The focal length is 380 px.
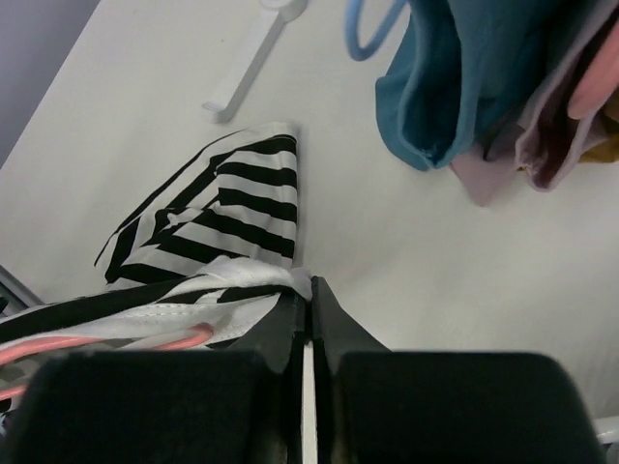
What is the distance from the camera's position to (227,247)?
40.6 centimetres

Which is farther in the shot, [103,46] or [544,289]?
[103,46]

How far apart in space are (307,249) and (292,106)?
0.580 ft

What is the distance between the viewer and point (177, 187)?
0.48 metres

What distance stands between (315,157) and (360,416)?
0.42 metres

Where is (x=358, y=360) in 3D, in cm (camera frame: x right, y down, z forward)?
(0.4, 1.1, 3.5)

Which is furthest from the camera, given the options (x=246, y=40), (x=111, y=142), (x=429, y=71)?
(x=111, y=142)

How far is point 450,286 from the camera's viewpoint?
37.5cm

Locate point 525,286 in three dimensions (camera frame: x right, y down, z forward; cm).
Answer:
(20.1, 4.8, 35.7)

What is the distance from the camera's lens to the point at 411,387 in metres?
0.03

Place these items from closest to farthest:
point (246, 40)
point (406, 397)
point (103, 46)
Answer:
1. point (406, 397)
2. point (246, 40)
3. point (103, 46)

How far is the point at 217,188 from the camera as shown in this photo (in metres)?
0.46

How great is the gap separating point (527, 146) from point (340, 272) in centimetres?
22.1

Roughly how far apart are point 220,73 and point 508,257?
41.2cm

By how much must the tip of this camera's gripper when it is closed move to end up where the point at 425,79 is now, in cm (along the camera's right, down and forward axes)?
(6.8, -11.3, 7.5)

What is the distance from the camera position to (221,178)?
16.72 inches

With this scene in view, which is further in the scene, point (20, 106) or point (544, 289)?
point (20, 106)

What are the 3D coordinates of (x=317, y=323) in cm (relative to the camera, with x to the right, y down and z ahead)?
(0.1, 2.2, 9.8)

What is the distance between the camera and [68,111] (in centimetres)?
56.0

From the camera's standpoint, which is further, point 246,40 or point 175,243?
point 246,40

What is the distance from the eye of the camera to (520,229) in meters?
0.37

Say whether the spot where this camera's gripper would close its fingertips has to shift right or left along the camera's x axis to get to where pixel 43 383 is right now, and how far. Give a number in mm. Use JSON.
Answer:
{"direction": "left", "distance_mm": 22}

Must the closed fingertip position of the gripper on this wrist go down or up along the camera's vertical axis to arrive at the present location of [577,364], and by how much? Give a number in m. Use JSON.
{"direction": "down", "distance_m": 0.096}

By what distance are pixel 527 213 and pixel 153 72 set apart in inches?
19.96

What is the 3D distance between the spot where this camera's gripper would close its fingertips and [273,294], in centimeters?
2.4

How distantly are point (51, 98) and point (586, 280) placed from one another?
0.74m

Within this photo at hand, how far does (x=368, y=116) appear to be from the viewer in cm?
43.0
